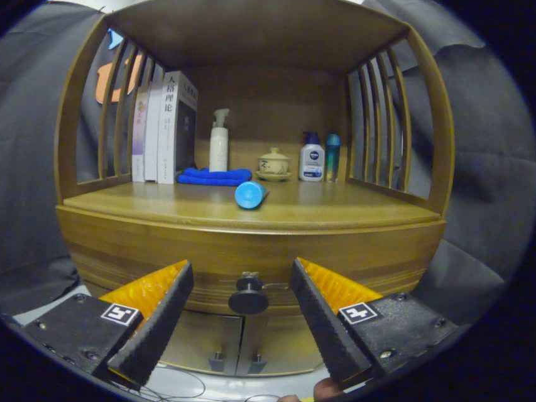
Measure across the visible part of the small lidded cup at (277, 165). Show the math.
Physical span ≈ 7.3 cm
Opposite edges: (258, 162), (290, 167)
Apparent span = √((290 - 258)² + (167 - 162)²) = 32 px
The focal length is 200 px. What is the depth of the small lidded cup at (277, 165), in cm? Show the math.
Depth = focal length × physical span / apparent span = 200 × 7.3 / 32 = 45.6 cm
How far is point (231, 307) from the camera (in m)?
0.146
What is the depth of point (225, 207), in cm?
23.4
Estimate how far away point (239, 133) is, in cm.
51.3
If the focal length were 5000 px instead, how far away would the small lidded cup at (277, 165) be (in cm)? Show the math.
Depth = focal length × physical span / apparent span = 5000 × 7.3 / 32 = 1140.6 cm
